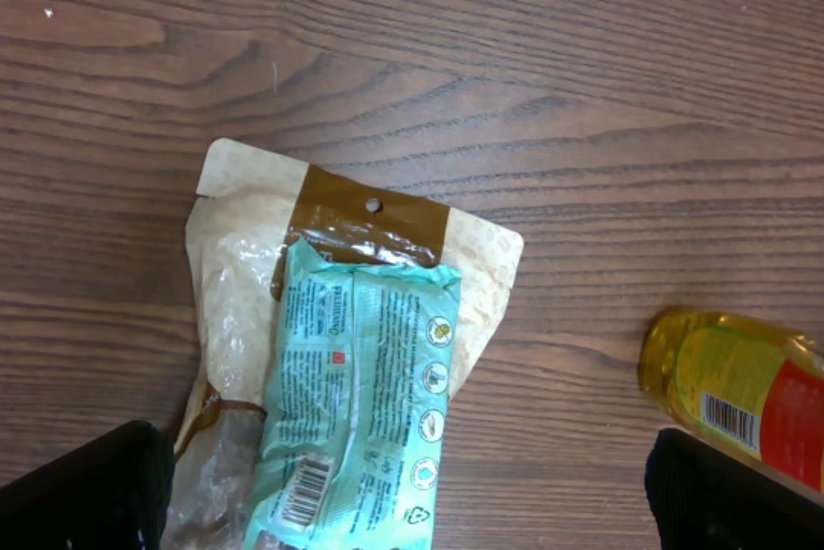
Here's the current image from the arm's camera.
Q1. If I crop a thin strip at a time from the left side, which of the yellow bottle at pixel (742, 379) or the teal packet at pixel (365, 329) stays in the picture longer? Answer in JSON.
A1. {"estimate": "the yellow bottle"}

Q2. In the camera image, the yellow bottle at pixel (742, 379) is absent from which side of the teal packet at pixel (365, 329): right or left? Answer in JSON.
A2. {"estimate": "left"}

